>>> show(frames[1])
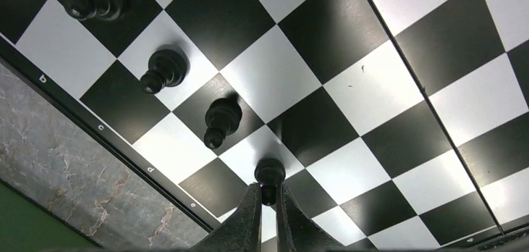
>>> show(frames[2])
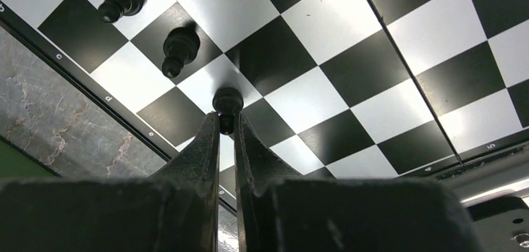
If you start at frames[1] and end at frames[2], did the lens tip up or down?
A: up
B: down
B
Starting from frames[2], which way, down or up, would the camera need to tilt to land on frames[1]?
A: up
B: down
A
